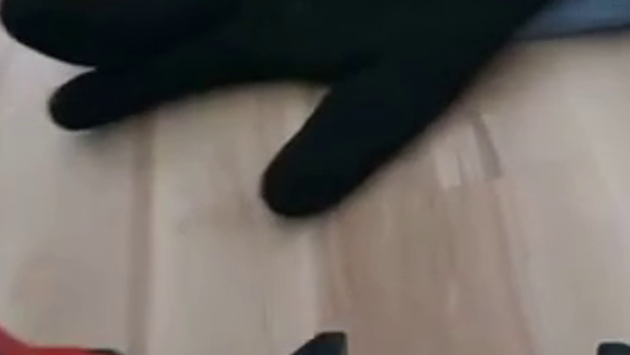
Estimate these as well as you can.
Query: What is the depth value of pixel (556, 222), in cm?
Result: 18.8 centimetres
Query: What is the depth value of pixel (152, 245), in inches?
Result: 8.7 inches
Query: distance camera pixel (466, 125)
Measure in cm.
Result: 21.5 centimetres
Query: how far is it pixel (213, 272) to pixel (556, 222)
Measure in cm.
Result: 9.6 centimetres
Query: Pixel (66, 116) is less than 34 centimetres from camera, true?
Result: yes
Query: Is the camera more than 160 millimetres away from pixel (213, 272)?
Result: yes
